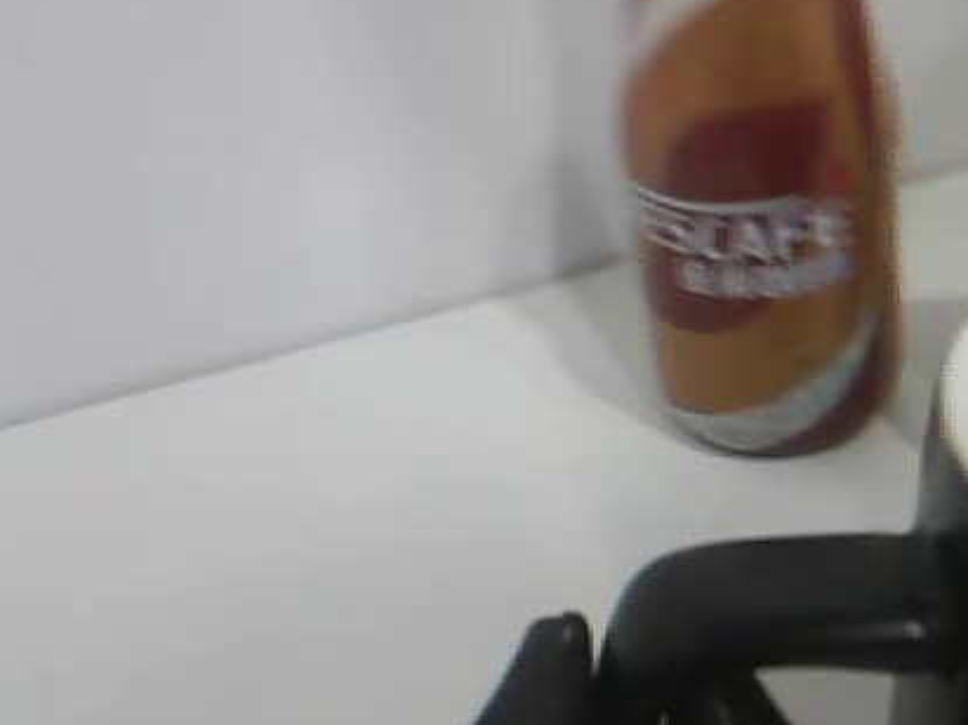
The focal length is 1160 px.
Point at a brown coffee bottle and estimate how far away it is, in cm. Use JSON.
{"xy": [759, 123], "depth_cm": 21.2}
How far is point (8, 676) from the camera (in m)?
0.234
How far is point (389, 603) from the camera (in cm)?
23.7
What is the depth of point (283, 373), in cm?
31.0
